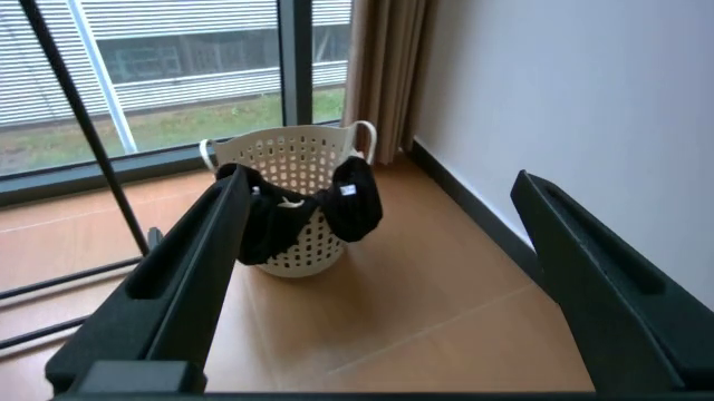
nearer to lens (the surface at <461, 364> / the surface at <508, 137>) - The surface at <461, 364>.
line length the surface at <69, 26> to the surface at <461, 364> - 146.6 cm.
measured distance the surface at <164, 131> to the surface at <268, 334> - 91.5 cm.
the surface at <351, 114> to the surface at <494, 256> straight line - 70.8 cm.
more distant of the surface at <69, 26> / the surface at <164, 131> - The surface at <164, 131>.
